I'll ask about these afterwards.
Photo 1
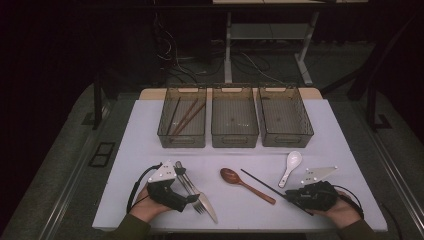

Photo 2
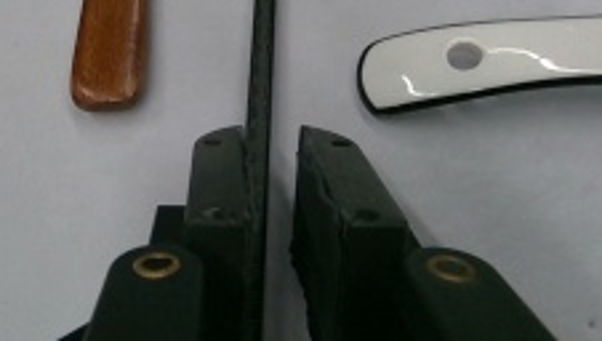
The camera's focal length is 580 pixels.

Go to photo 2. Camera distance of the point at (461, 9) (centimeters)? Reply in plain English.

The picture puts the point at (461, 9) at a depth of 13.2 cm.

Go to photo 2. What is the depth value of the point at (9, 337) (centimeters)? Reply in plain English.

By my estimate, the point at (9, 337) is 10.5 cm from the camera.

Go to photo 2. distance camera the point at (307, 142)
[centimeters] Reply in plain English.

The picture puts the point at (307, 142) at a depth of 9.3 cm.

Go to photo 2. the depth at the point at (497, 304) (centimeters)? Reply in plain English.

The depth at the point at (497, 304) is 6.5 cm.

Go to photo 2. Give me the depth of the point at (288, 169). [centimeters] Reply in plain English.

The picture puts the point at (288, 169) at a depth of 10.2 cm.

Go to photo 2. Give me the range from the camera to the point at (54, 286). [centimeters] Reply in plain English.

Relative to the camera, the point at (54, 286) sits at a depth of 10.8 cm.

